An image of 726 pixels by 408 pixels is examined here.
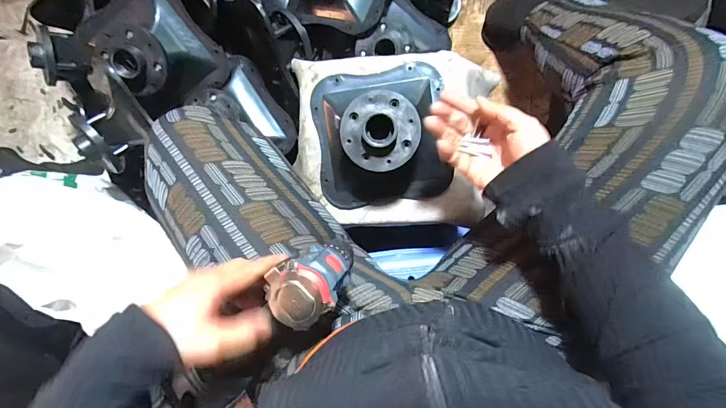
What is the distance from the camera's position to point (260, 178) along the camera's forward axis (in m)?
0.438

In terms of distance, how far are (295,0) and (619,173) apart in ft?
1.948

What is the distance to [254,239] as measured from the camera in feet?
1.362

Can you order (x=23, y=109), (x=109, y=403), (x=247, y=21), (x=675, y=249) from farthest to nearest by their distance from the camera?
(x=23, y=109), (x=247, y=21), (x=675, y=249), (x=109, y=403)

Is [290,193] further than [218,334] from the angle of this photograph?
Yes

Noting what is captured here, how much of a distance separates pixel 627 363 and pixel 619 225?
0.112 metres

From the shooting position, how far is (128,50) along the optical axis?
525mm

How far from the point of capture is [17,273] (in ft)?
1.201

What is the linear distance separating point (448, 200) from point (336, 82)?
230 mm

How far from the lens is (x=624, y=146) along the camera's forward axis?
34.9 cm

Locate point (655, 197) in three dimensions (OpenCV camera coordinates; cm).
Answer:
(26.8, -0.6, 33.7)

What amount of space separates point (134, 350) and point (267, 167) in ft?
0.816

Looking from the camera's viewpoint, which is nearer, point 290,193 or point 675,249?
point 675,249

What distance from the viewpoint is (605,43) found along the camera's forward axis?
0.413m

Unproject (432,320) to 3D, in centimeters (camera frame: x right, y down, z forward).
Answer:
(6.1, 10.2, 32.0)

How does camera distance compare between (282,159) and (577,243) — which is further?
(282,159)

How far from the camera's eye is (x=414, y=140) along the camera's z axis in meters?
0.447

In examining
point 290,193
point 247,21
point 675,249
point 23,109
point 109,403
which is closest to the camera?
point 109,403

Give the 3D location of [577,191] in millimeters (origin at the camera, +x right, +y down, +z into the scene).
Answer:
(186, -11, 318)

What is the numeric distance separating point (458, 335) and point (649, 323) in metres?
0.153

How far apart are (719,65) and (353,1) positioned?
1.553 ft

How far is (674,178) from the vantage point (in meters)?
0.329

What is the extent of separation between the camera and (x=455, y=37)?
2.495 feet
